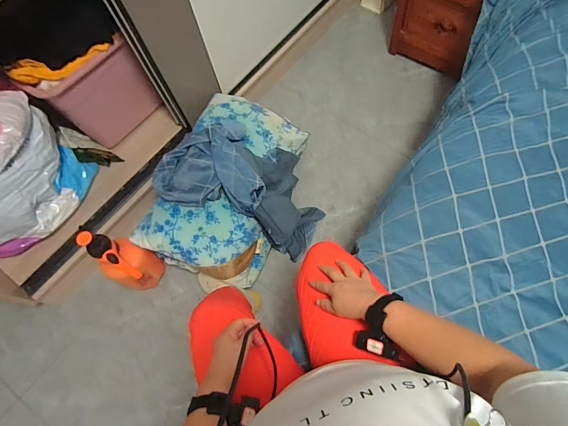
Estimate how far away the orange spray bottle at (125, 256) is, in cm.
108.3
